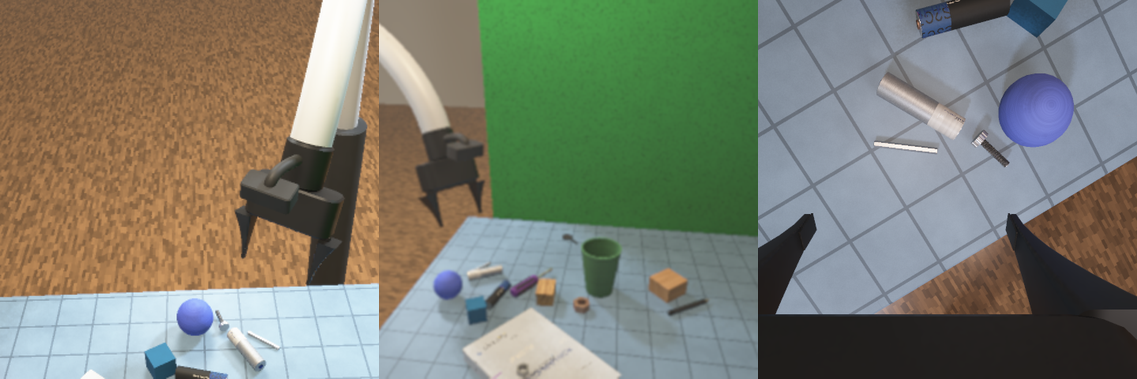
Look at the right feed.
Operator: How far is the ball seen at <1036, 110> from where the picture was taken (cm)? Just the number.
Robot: 18.4
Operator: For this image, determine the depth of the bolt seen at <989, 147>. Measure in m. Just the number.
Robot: 0.222
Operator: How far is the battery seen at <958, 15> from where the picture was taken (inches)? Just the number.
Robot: 7.9
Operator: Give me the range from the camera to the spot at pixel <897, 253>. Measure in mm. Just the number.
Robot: 233
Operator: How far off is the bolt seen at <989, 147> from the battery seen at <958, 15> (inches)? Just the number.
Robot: 3.7
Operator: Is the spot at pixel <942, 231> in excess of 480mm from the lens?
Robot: No.
